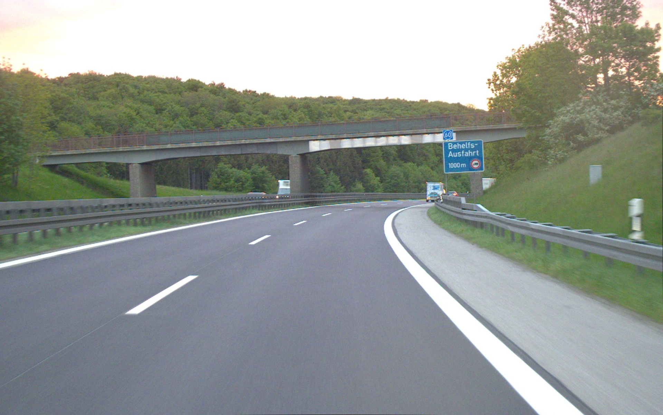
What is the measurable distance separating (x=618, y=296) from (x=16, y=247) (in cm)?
1566

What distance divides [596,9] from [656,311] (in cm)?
6002

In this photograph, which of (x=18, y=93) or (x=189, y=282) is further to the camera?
(x=18, y=93)

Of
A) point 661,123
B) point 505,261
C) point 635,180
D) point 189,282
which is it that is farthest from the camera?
point 661,123

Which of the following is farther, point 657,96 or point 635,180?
point 657,96

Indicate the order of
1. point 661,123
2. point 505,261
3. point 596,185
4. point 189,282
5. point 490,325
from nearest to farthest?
point 490,325
point 189,282
point 505,261
point 596,185
point 661,123

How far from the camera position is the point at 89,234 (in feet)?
107

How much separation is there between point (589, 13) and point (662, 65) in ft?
20.3

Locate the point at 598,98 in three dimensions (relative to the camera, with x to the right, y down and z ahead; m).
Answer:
(15.87, -6.15, 69.81)

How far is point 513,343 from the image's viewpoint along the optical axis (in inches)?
462

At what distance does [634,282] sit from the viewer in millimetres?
16361

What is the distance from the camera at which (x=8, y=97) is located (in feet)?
250

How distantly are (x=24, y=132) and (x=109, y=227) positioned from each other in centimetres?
4262

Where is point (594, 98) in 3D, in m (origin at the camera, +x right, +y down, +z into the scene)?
(15.61, -6.17, 69.79)

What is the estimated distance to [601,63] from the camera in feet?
233

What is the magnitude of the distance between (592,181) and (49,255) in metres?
27.5

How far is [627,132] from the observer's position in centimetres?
6489

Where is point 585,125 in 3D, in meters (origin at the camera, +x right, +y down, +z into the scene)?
(15.23, -4.62, 70.32)

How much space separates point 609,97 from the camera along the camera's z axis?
69941 millimetres

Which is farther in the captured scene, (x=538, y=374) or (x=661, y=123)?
(x=661, y=123)

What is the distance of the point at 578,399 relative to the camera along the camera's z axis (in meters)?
8.62

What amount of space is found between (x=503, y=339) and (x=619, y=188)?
93.3 ft

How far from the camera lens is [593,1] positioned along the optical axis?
7061 centimetres
